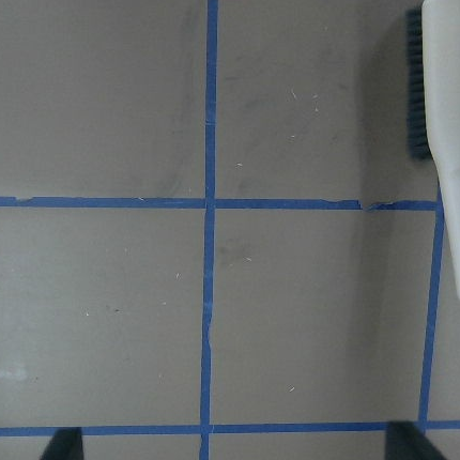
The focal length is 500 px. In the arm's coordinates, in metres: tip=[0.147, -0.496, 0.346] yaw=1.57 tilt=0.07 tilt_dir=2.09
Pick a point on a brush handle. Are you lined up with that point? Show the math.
Brush handle: pixel (459, 210)
Spot straight below the gripper: (187, 291)
Offset right in the image ≈ 0.236 m
Offset up in the image ≈ 0.075 m
Image right, in the arm's axes = (cos(yaw), sin(yaw)) = (cos(1.57), sin(1.57)) = (0.001, 1.000)
Image up, in the arm's axes = (-sin(yaw), cos(yaw)) = (-1.000, 0.001)
Move = offset right · image right + offset up · image up = 0.236 · (0.001, 1.000) + 0.075 · (-1.000, 0.001) = (-0.075, 0.236) m
Target = tip + move = (0.147, -0.496) + (-0.075, 0.236) = (0.072, -0.260) m
Length of the move = √((-0.075)² + 0.236²) = 0.248 m
Lined up (within 0.02 m)? 0.248 ≥ 0.02, so no
